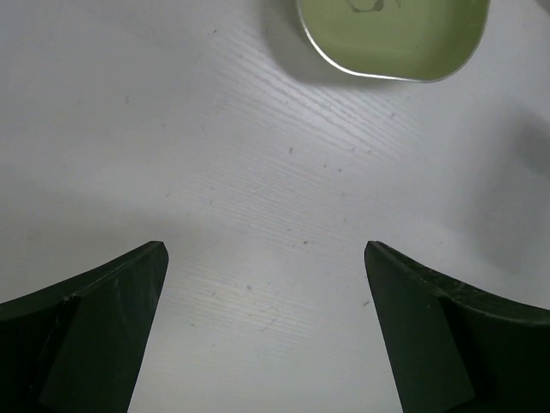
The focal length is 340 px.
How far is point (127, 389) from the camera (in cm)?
11.3
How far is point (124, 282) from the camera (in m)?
0.110
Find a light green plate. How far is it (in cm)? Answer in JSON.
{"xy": [421, 40], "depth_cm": 25.3}
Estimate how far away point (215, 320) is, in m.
0.256
